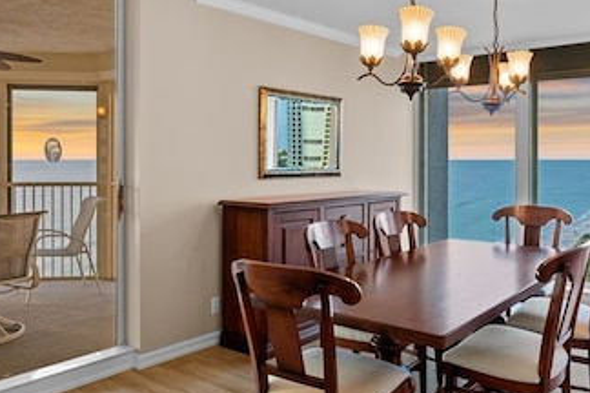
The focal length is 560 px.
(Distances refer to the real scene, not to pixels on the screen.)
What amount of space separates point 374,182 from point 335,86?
109 cm

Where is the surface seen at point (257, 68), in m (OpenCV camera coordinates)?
(-0.27, -1.00, 4.38)

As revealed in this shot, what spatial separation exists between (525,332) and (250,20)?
3002mm

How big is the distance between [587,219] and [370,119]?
7.64 feet

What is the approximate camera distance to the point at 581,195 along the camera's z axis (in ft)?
16.7

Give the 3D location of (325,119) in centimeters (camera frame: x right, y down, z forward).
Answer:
(29, -70, 498)

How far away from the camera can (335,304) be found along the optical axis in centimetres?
220

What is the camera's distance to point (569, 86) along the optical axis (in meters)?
5.06

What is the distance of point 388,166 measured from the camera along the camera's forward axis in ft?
19.0

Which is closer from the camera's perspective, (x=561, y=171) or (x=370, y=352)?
(x=370, y=352)

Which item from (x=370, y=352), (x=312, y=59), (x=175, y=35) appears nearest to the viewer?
(x=370, y=352)

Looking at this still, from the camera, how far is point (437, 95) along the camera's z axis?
6.11 meters

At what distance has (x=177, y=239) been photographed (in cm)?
392

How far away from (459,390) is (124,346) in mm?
2245

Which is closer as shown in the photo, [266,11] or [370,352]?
[370,352]

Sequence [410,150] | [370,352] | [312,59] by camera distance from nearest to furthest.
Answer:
[370,352]
[312,59]
[410,150]

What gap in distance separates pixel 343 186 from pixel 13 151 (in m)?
2.67

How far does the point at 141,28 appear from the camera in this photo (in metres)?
3.65

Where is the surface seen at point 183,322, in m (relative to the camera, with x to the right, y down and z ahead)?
(-0.75, 0.86, 3.98)

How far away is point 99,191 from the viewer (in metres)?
4.33

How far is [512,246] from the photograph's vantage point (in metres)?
3.62

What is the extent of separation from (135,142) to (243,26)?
126 cm

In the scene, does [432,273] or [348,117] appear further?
[348,117]
